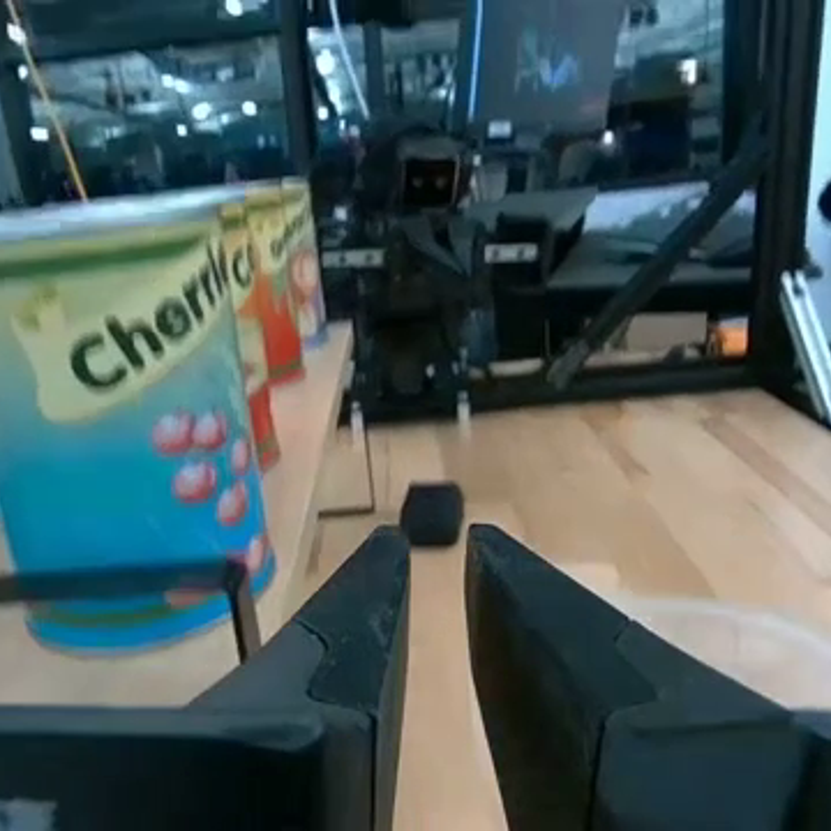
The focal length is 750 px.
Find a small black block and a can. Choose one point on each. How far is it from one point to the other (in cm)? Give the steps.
Small black block: pixel (435, 497), depth ≈ 53.4 cm
Can: pixel (86, 296), depth ≈ 15.0 cm
Difference in the image plane ≈ 13.3 cm
Depth difference = 53.4 − 15.0 = 38.4 cm
Distance = √(difference in the image plane² + depth difference²) = √(13.3² + 38.4²) = 40.6 cm
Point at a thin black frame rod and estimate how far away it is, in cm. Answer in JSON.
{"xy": [742, 171], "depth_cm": 67.8}
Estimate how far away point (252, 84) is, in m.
3.32
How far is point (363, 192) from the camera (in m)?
0.60
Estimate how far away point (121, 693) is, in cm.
16.3
